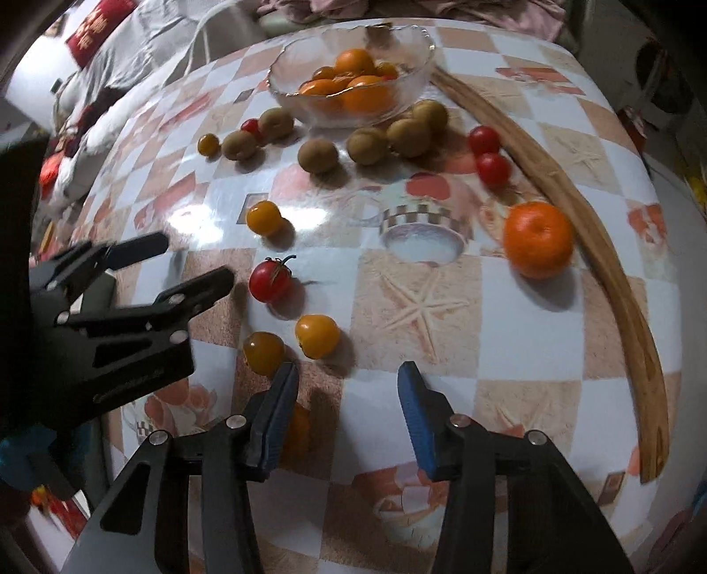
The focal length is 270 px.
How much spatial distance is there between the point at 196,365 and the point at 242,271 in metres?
0.069

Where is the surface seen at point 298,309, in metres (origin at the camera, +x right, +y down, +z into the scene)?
(-0.026, 0.005, 0.146)

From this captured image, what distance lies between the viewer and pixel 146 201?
0.704 ft

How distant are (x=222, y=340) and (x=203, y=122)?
0.251m

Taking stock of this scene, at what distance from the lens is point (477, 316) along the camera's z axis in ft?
0.406

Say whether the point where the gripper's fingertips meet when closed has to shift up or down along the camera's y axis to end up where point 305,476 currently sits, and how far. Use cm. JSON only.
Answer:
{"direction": "down", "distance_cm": 5.8}

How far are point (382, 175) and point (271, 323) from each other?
110mm

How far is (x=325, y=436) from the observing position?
127 mm

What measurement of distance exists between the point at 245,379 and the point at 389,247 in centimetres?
10.9

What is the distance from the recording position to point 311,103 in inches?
5.09

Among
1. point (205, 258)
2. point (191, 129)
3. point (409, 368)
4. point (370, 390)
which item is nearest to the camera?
point (409, 368)

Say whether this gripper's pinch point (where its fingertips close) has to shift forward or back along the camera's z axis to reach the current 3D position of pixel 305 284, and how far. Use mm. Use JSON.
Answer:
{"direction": "forward", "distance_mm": 19}

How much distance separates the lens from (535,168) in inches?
4.75

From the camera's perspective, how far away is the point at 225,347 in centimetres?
15.2

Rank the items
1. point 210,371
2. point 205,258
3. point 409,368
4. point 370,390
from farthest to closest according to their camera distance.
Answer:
point 205,258 → point 210,371 → point 370,390 → point 409,368

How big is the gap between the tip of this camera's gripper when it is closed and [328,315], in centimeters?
3.3

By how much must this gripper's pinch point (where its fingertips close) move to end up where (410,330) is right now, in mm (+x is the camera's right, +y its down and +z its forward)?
(30, -22, 1)

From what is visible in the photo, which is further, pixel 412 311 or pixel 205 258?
pixel 205 258

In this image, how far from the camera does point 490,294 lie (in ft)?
0.408

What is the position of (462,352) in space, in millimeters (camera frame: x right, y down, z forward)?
(56, 25, 122)

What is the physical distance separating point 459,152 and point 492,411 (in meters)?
0.154

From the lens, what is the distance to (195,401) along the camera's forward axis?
149 mm

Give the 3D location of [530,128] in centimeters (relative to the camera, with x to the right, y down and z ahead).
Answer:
(13.9, -13.1, 13.8)

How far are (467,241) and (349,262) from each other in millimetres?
65

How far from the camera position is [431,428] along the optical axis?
68 mm

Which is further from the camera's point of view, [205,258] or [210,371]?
[205,258]
